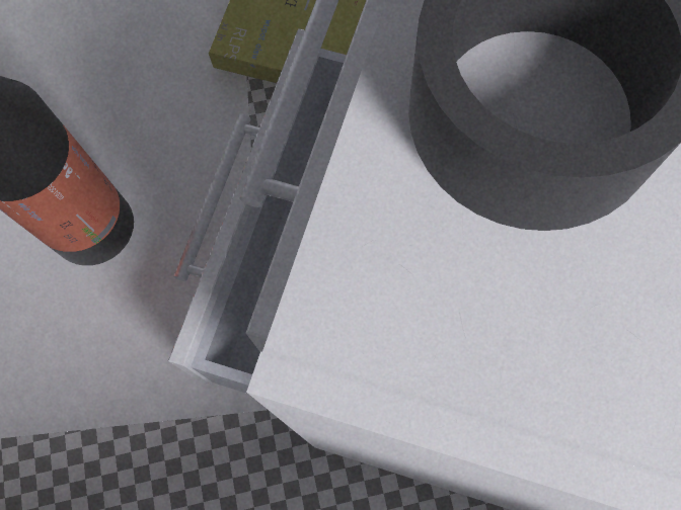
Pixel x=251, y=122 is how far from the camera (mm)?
roughly 683 millimetres

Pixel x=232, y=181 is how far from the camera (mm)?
roughly 663 millimetres

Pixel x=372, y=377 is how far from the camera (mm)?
roughly 248 millimetres

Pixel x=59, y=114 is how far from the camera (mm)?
roughly 691 millimetres

